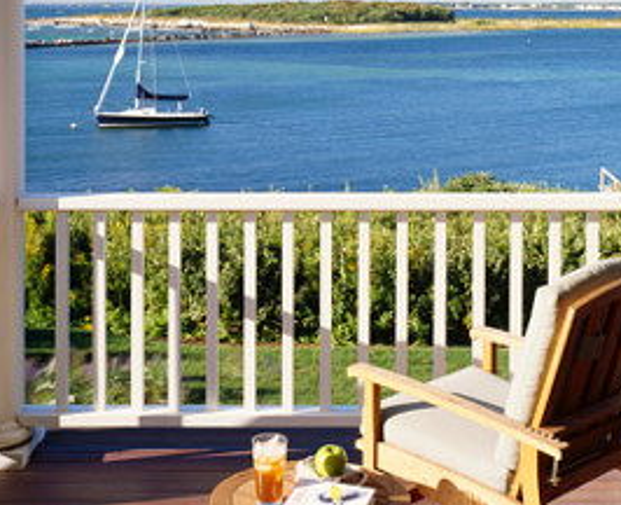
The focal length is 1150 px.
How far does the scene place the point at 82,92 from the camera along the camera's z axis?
4170 centimetres

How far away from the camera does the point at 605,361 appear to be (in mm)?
3062

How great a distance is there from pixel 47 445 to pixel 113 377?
13.6 ft

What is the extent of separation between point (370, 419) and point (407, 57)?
4354 centimetres

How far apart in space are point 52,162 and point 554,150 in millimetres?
17073

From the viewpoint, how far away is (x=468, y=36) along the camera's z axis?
1728 inches

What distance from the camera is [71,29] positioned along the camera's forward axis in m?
38.3

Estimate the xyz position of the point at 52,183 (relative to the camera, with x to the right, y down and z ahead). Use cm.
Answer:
(-830, -224, 3711)

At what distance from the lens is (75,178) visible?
3724cm

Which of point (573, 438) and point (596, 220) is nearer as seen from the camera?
point (573, 438)

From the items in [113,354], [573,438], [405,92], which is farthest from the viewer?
[405,92]

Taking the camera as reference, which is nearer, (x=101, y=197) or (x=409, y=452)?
(x=409, y=452)

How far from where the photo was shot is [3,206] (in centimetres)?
427

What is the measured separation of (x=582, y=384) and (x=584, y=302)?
0.30 metres

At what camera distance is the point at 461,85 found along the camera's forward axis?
43.9 m

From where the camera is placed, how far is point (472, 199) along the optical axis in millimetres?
4319

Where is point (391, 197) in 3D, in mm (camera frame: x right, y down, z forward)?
(301, -207, 4280)

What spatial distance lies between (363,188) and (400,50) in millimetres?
12932

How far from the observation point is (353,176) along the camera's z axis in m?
37.2

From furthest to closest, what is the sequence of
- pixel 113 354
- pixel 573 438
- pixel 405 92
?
pixel 405 92 > pixel 113 354 > pixel 573 438

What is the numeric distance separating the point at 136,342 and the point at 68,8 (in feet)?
119

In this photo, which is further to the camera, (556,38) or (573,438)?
(556,38)

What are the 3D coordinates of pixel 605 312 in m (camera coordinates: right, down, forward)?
(0.75, 0.15, 2.93)
